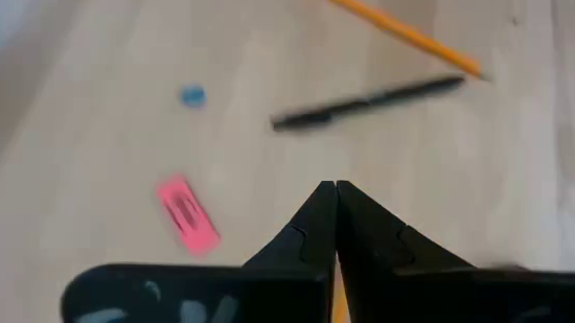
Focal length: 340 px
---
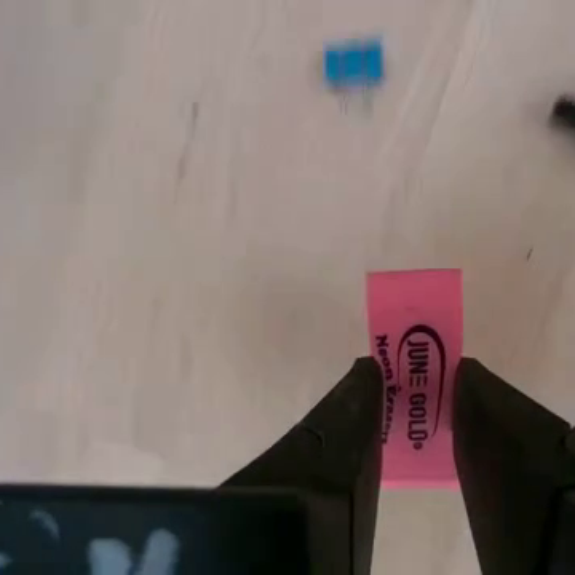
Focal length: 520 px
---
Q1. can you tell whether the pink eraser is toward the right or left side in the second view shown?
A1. right

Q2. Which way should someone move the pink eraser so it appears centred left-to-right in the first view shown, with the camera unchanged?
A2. right

